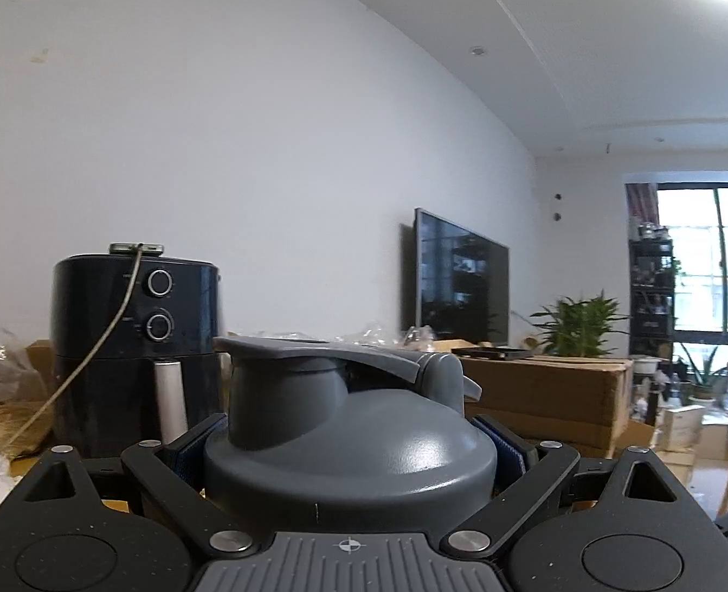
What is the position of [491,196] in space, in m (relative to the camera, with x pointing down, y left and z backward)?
(-0.612, -0.775, -2.336)

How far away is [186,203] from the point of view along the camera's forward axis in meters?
0.969

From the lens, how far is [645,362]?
2184mm

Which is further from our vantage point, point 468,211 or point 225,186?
point 468,211

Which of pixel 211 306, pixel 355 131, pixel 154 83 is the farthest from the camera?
pixel 355 131

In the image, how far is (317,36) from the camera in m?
1.315

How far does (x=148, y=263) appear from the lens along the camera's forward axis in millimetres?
465

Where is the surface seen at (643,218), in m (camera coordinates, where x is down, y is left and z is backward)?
(-0.711, -2.390, -2.812)

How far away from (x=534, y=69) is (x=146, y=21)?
2.009 meters

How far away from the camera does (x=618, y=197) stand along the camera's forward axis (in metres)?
2.828

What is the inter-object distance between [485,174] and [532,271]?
949mm

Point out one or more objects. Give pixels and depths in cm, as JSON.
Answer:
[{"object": "container", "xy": [330, 392], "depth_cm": 9.4}]

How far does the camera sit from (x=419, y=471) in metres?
0.088

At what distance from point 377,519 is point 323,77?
1.530 meters

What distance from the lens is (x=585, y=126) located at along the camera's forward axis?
97.63 inches

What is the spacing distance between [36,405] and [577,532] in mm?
784

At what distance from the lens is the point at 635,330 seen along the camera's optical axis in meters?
2.743

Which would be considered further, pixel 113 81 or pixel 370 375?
pixel 113 81
